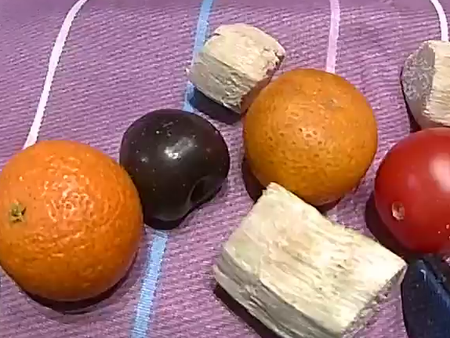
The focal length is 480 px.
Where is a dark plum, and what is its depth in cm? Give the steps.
Pixel: (174, 156)
Edge pixels: (154, 111), (196, 206)
Size in pixels = sqrt((196 - 154)^2 + (206 - 111)^2) = 104 px
Real size ≈ 2.5 cm
Depth = focal length * real size / size in pixels = 480 * 2.5 / 104 = 11.5 cm
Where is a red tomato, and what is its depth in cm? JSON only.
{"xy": [436, 181], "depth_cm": 9.9}
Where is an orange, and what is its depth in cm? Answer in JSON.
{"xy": [66, 209], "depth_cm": 9.2}
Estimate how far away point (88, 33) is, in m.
0.16
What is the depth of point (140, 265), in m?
0.11
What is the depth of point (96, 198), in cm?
9.4
